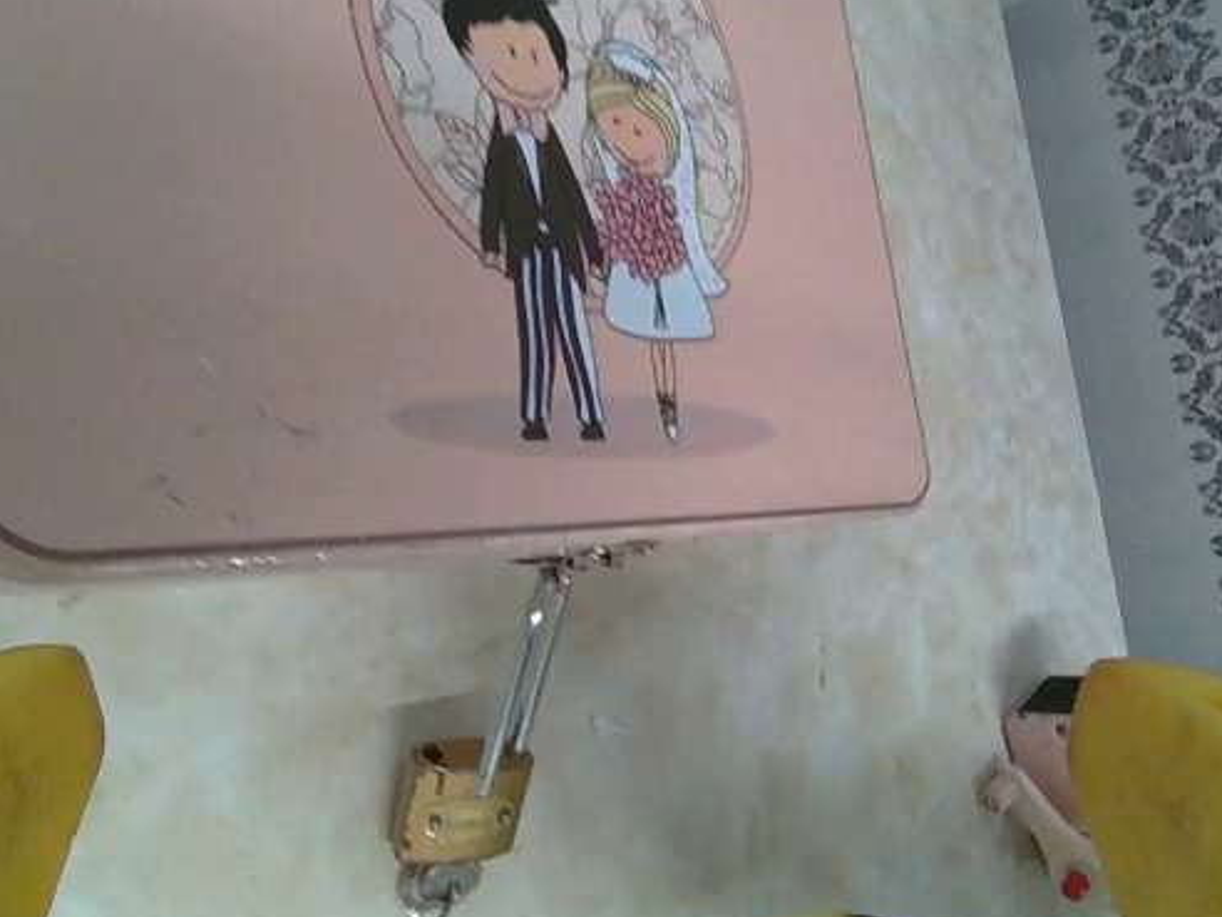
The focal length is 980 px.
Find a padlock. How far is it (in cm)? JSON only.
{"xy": [448, 823], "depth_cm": 22.6}
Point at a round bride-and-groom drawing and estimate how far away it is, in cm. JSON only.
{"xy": [619, 50], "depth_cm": 22.3}
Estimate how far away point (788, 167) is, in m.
0.26
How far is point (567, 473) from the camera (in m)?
0.18
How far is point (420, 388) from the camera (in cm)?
16.4
